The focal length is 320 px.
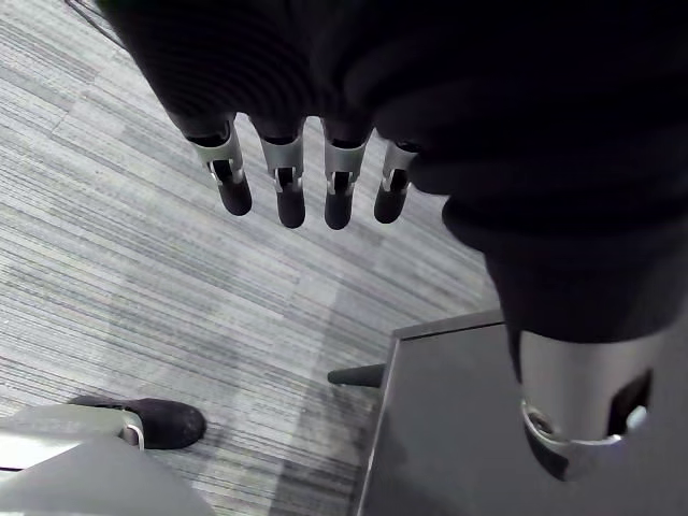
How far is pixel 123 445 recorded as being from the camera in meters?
0.242

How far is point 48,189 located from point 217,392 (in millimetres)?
434

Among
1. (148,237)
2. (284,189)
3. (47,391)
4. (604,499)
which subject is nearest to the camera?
(284,189)

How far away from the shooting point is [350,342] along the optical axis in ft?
2.285

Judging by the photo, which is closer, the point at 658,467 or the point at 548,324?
the point at 548,324

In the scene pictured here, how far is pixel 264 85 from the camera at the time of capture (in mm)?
63

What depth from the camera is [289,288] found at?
66.6 centimetres

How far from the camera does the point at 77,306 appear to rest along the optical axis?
0.502 meters

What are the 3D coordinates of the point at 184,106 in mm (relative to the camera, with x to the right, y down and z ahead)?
(-36, -34, 69)

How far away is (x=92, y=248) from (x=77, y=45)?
405 mm

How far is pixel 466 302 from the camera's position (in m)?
0.874

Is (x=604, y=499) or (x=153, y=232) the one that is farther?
(x=153, y=232)

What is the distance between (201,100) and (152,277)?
58.9cm

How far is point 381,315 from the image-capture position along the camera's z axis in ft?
2.454

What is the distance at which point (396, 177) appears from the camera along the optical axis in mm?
128

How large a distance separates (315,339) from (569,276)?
644 mm

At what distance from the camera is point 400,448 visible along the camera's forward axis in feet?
1.122

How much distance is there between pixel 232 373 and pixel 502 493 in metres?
0.471

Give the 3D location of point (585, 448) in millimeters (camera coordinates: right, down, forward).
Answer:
(44, 34, 61)

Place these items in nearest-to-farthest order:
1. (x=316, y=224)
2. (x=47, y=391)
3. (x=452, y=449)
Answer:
1. (x=452, y=449)
2. (x=47, y=391)
3. (x=316, y=224)

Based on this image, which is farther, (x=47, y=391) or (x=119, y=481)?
(x=47, y=391)

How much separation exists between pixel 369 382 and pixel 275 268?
0.295 metres

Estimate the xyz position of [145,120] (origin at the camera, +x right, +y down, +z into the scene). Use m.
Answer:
(-0.400, -0.280, 0.624)
